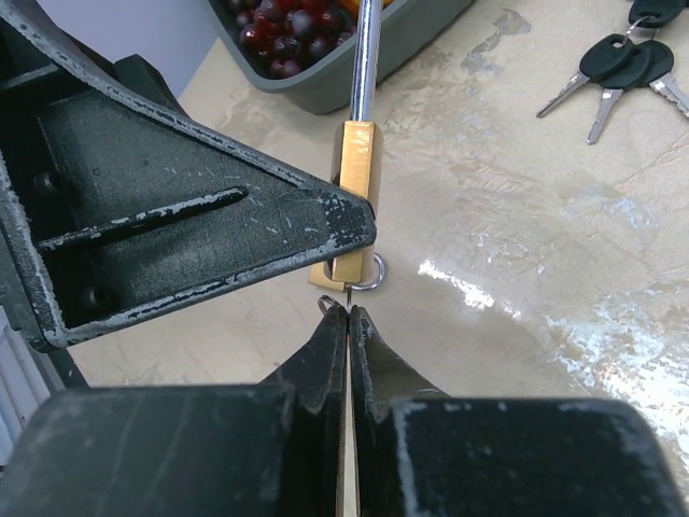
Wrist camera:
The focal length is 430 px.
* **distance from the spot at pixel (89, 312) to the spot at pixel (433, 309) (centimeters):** 20.6
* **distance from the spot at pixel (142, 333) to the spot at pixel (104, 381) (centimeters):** 6.2
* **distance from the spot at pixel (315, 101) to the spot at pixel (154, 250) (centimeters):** 26.9
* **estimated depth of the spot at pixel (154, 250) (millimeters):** 110
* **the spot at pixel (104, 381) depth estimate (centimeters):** 40.7
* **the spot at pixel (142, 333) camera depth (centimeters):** 40.2
